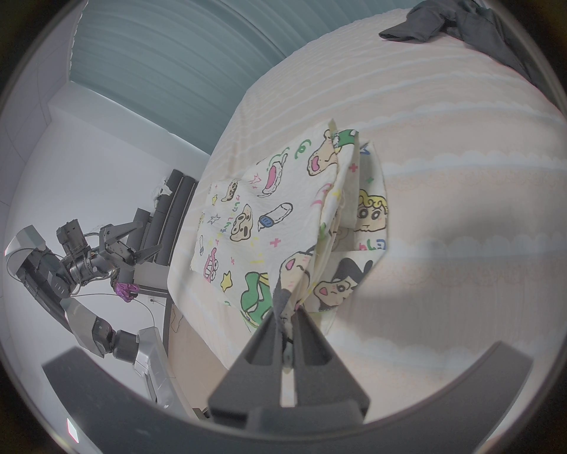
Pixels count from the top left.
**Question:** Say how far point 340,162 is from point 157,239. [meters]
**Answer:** Approximately 2.053m.

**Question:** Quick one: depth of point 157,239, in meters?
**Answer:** Approximately 1.477m.

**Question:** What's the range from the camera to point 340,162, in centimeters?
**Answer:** Approximately 9.4cm.

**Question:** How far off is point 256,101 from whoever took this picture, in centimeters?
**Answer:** Approximately 54.4cm.

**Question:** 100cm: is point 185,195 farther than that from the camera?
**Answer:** Yep.

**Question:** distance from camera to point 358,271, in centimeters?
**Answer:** Approximately 10.5cm.

